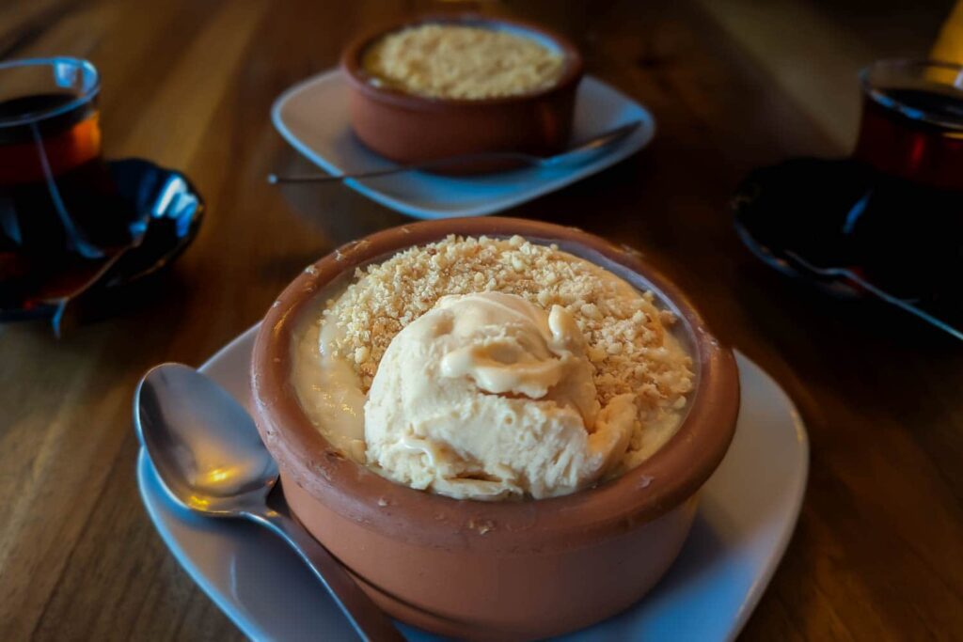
Q: How far does the brown ceramic bowl at (458, 117) lie from the point of view of this shot? Round it. Tell me briefly.
A: 0.40 metres.
Q: Could you figure out which of the scoop of ice cream and the metal spoon at (473, 158) is farther away? Answer in a sentence.
A: My answer is the metal spoon.
Q: Which object, the brown ceramic bowl at (458, 117) or the metal spoon at (473, 158), has the longer longest side? Answer in a sentence.
A: It'd be the metal spoon.
Q: To pick up the scoop of ice cream, how wide is it across? Round it. Tell me briefly.
A: Around 0.05 metres across.
Q: Please tell me how long the white ceramic saucer at (447, 195) is. Round it. Answer in a sentence.
A: I'd guess 0.16 metres.
